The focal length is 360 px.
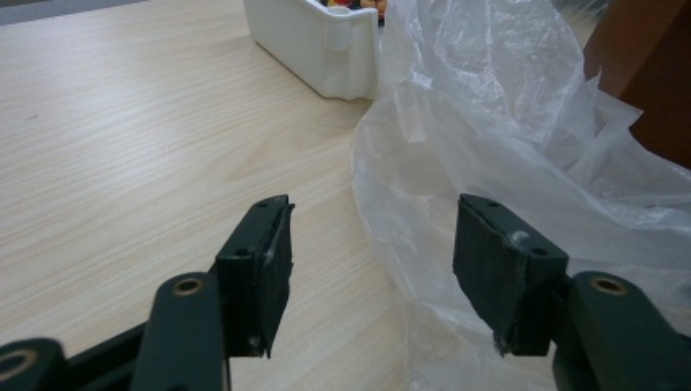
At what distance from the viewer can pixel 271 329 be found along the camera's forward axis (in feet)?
0.256

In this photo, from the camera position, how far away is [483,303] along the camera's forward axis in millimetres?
85

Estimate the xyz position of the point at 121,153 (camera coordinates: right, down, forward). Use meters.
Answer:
(-0.160, -0.030, 0.251)

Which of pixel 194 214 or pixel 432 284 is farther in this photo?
pixel 194 214

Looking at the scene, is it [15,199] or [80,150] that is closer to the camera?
[15,199]

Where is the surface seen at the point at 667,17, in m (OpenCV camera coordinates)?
(0.106, -0.059, 0.116)

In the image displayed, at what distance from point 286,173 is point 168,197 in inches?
3.02

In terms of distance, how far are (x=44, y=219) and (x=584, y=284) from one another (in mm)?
267

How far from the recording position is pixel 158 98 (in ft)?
0.986

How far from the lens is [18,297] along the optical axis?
0.579 ft

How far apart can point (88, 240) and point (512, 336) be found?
0.222m

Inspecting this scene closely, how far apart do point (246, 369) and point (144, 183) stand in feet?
0.474

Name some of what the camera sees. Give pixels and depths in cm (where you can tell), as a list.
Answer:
- white tray (315,41): 27.2 cm
- clear plastic bag (504,147)

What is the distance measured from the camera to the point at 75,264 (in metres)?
0.190

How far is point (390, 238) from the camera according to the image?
0.200 meters

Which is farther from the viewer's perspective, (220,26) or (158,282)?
(220,26)

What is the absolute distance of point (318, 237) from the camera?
0.211 meters

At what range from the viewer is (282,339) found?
0.556 feet
